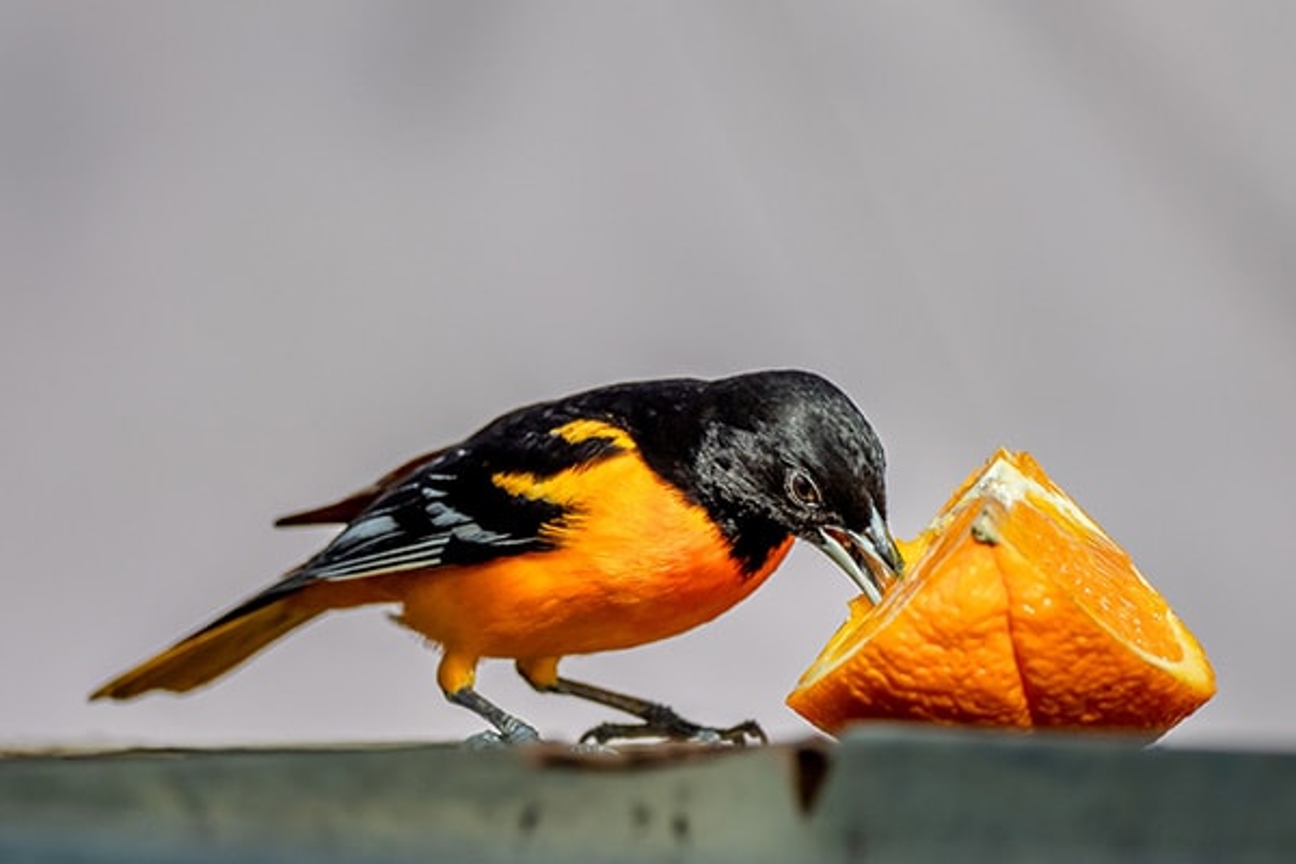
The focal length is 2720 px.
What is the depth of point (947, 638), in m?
0.454
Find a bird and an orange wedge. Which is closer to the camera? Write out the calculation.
Bird: pixel (584, 538), depth ≈ 61.6 cm
Orange wedge: pixel (1009, 623), depth ≈ 45.3 cm
Compare the depths: 45.3 < 61.6
Closer to the camera: orange wedge
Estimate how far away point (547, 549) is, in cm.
61.9
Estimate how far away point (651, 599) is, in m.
0.614
